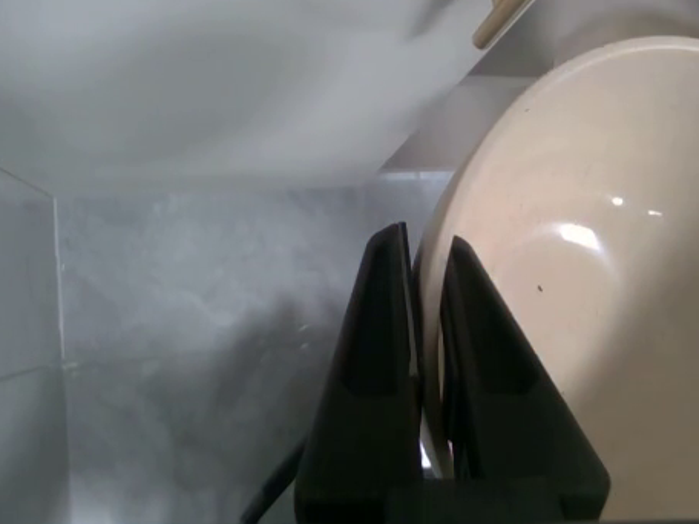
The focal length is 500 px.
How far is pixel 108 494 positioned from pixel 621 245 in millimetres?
796

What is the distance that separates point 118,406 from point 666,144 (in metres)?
0.77

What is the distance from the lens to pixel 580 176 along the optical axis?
15.1 centimetres

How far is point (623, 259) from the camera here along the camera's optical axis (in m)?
0.16

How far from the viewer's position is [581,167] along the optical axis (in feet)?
0.49

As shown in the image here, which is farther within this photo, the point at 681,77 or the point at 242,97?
the point at 242,97

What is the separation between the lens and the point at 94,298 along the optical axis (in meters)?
0.73

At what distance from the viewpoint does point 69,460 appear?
72.0 centimetres

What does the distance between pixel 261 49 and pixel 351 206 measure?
521 mm

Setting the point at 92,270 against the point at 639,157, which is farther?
the point at 92,270

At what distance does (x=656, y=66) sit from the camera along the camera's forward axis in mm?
122

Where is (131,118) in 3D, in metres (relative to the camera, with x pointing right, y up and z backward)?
(-0.173, 0.114, -0.408)

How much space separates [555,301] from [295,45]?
0.759 ft

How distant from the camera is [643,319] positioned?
0.16m

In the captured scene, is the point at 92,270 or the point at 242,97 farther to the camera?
the point at 92,270

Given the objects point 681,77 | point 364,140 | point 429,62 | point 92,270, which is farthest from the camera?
point 92,270

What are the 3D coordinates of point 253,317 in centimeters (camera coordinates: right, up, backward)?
(-14.7, -8.7, -78.0)

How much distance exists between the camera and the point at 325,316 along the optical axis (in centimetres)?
80.6

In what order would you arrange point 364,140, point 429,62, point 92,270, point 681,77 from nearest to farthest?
point 681,77 → point 429,62 → point 364,140 → point 92,270

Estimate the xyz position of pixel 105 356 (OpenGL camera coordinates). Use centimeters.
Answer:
(-35.0, -13.6, -73.3)

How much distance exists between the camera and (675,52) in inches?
4.63

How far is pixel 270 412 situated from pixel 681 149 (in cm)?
72.6

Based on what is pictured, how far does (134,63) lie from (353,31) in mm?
138
